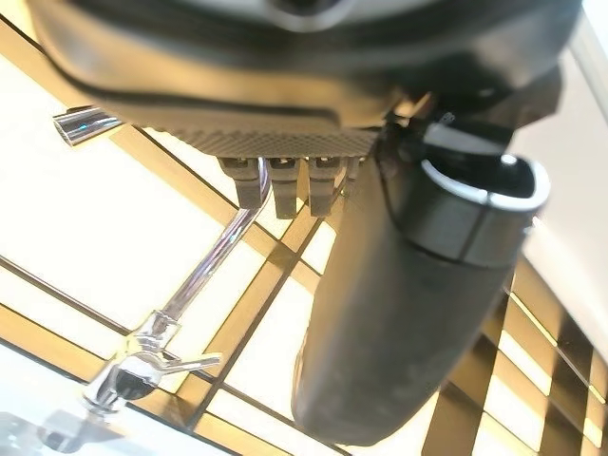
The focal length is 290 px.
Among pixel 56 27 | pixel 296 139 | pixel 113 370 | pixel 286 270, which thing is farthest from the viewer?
pixel 286 270

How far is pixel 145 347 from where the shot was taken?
288 mm

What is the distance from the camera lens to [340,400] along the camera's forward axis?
78 millimetres

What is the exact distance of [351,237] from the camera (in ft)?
0.200

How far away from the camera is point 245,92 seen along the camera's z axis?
0.049m

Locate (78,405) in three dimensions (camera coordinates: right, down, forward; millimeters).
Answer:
(-215, 147, 266)

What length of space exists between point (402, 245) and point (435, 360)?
0.095 ft

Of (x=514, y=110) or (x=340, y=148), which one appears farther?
(x=340, y=148)

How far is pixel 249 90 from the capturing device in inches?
1.90

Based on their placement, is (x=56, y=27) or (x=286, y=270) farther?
(x=286, y=270)

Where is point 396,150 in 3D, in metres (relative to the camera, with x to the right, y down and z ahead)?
(0.014, -0.016, 0.051)

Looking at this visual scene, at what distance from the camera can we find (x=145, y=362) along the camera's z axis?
0.270m

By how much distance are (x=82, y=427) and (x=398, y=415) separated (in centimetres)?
31.6

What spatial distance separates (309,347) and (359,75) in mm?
67

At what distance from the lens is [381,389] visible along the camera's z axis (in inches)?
2.73

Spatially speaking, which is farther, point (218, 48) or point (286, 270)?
point (286, 270)

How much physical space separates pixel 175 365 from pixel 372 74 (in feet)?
1.006

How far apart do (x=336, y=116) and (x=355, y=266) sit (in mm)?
29

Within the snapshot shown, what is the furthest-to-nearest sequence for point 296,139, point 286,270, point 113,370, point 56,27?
1. point 286,270
2. point 113,370
3. point 296,139
4. point 56,27

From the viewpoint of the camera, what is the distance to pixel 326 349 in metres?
0.075

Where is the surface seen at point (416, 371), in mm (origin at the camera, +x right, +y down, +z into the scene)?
(22, 29, 64)

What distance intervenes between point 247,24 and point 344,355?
0.219 feet

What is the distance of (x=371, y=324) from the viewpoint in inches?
2.44
